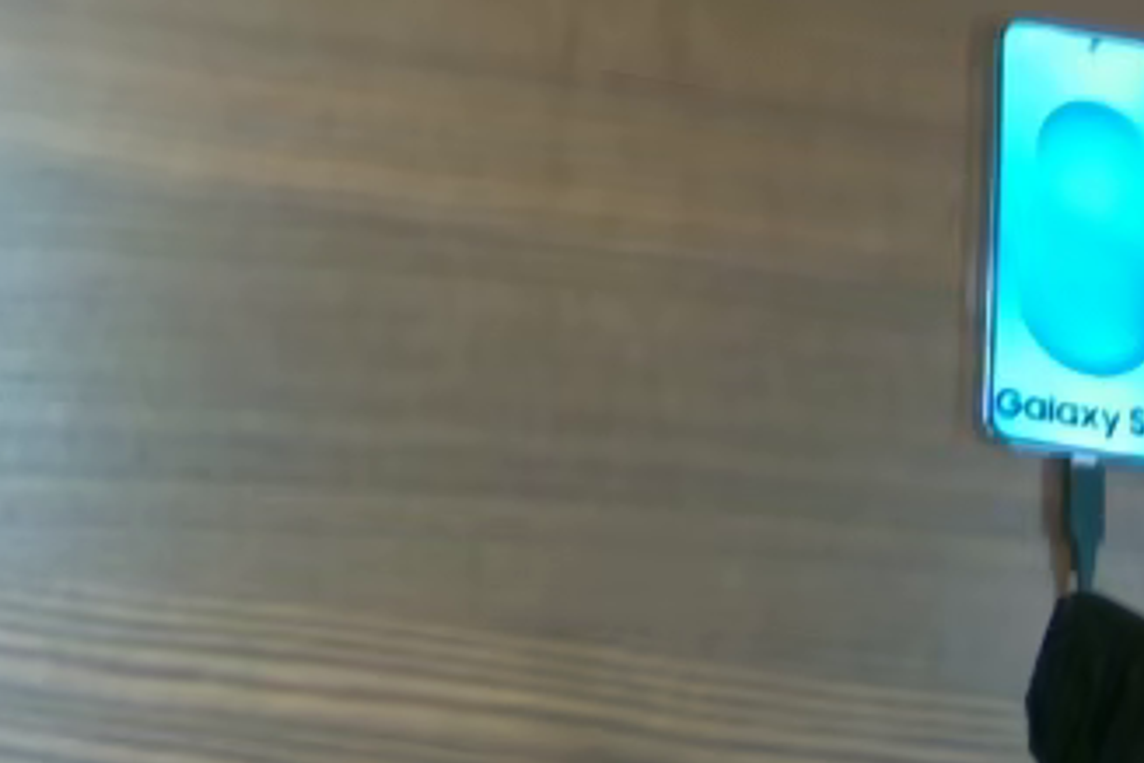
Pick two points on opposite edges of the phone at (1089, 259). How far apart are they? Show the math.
Actual span ≈ 14.7 cm
Edges: (1089, 33), (1089, 456)
Apparent span = 456 - 33 = 423 px
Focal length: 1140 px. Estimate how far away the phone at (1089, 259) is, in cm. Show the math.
Distance from the camera = focal length × actual span / apparent span = 1140 × 14.7 / 423 = 39.6 cm
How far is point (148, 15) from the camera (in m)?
0.363
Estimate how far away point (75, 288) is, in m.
0.340
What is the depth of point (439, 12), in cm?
37.6
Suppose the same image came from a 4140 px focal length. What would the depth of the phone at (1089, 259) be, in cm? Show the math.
Distance from the camera = focal length × actual span / apparent span = 4140 × 14.7 / 423 = 143.9 cm
